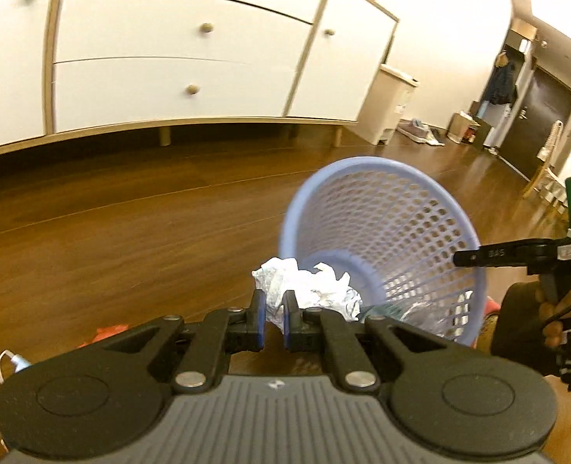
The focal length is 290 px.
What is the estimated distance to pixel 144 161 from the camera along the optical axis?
25.22 inches

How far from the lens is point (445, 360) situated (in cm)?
6.2

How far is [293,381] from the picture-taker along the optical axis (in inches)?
2.43

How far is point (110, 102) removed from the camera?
0.45 metres

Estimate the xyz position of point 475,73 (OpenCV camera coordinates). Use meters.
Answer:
(1.984, -1.630, 2.183)

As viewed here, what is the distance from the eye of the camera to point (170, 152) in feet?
2.31

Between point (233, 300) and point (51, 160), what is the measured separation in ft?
1.93

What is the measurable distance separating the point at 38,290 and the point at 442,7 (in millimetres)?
2340

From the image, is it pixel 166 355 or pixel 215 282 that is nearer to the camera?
pixel 166 355

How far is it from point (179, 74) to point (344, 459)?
636 mm

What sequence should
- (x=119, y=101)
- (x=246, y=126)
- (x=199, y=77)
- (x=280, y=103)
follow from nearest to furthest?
(x=119, y=101)
(x=199, y=77)
(x=280, y=103)
(x=246, y=126)

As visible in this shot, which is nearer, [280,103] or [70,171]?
[70,171]

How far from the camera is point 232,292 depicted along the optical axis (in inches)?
17.33

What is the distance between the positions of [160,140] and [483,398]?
2.700ft

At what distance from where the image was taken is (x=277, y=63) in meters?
0.64

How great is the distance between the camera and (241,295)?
0.44 metres

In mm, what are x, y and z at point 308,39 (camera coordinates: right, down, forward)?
(64, -505, 638)

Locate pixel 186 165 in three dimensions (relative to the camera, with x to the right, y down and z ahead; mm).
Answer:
(-246, -167, 681)

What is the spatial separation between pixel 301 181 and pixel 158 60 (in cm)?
48.3

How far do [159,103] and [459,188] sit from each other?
1.36m

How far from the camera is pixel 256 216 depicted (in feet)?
1.99

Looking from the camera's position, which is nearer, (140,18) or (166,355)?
(166,355)

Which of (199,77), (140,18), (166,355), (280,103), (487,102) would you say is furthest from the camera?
(487,102)
